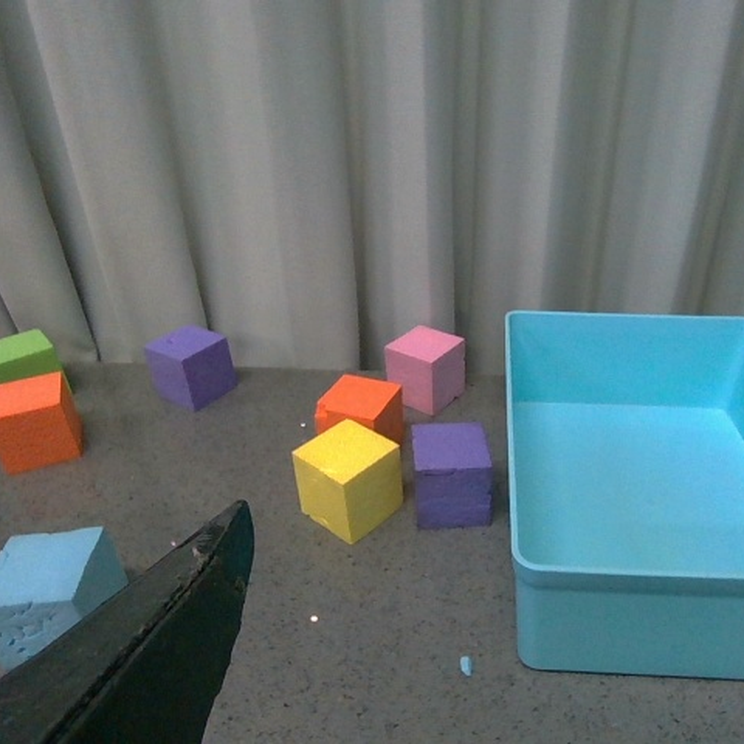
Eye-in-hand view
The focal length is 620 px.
The straight-line distance between the gripper tips and the block at x=347, y=468 is 361 mm.
